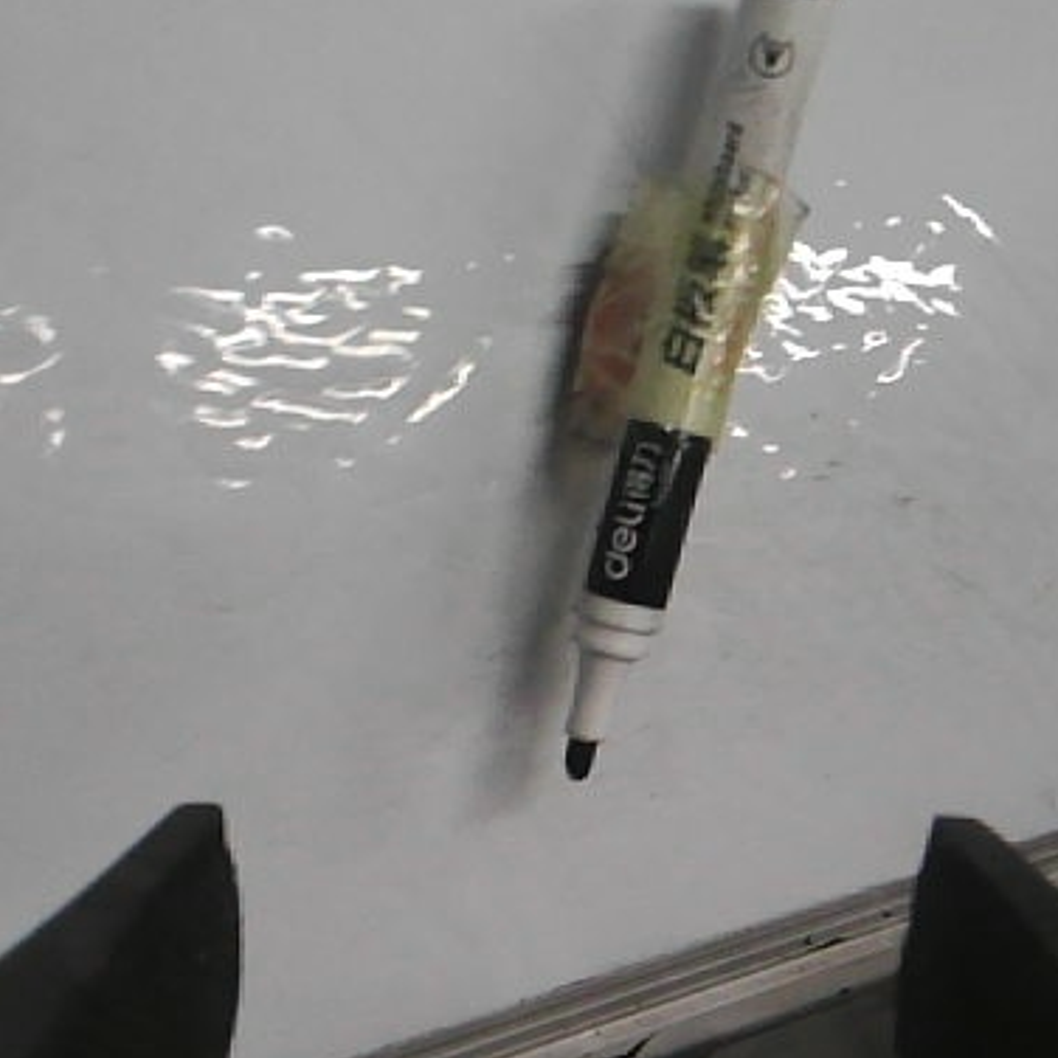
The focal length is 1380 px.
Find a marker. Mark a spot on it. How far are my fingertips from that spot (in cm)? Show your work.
Where the fingertips would meet: pixel (579, 909), depth ~ 11.6 cm
Marker: pixel (741, 147), depth ~ 20.2 cm
Ahead = object depth - fingertip depth = 20.2 - 11.6 = 8.6 cm
Right of the fingertips ~ 2.3 cm
Down from the fingertips ~ -8.6 cm
Total distance = sqrt(ahead**2 + right**2 + down**2) = sqrt(8.6**2 + 2.3**2 + (-8.6)**2) = 12.4 cm
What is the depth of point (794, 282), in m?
0.248
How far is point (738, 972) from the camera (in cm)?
26.9
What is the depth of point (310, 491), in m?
0.219
